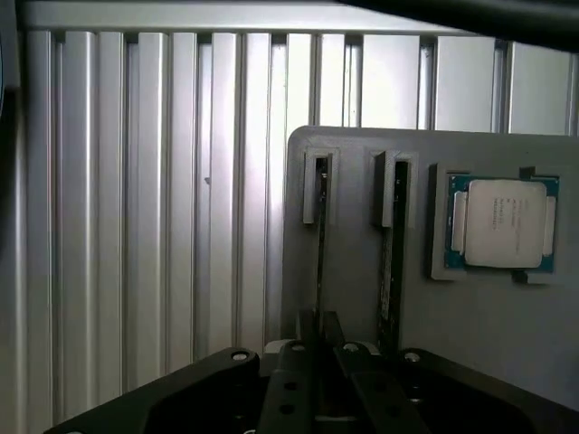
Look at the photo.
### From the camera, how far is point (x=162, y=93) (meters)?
0.194 metres

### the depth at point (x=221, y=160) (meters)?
0.195 metres

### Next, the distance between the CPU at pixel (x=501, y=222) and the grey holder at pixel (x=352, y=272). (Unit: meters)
0.075 metres

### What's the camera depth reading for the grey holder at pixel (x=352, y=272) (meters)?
0.185 metres

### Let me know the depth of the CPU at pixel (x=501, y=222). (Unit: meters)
0.168 metres

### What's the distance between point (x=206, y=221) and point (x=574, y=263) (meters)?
0.195 metres

